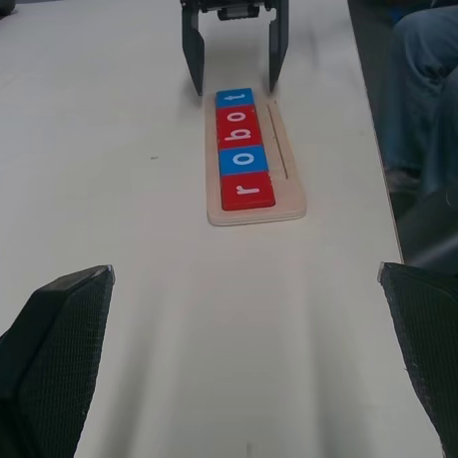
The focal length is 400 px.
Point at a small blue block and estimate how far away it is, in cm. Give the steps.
Location: (248, 159)
Opposite edges: (219, 162), (265, 158)
Span in the image = sqrt((265 - 219)**2 + (162 - 158)**2) = 46 px
True span ~ 3.0 cm
Distance = focal length * true span / span in the image = 400 * 3.0 / 46 = 26.1 cm
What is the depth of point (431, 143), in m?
0.903
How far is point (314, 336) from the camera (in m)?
0.174
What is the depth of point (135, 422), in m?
0.156
